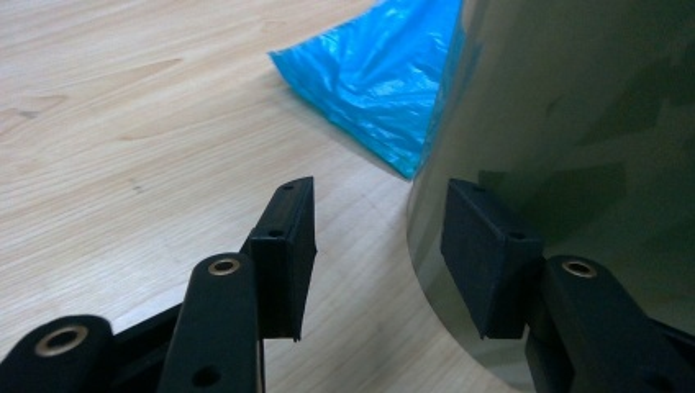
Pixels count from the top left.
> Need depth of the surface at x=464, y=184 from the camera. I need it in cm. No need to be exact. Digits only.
10
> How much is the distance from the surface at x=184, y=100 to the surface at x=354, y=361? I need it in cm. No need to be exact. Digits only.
18
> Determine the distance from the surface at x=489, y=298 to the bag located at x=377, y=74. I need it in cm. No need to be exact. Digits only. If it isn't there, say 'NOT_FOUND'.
21
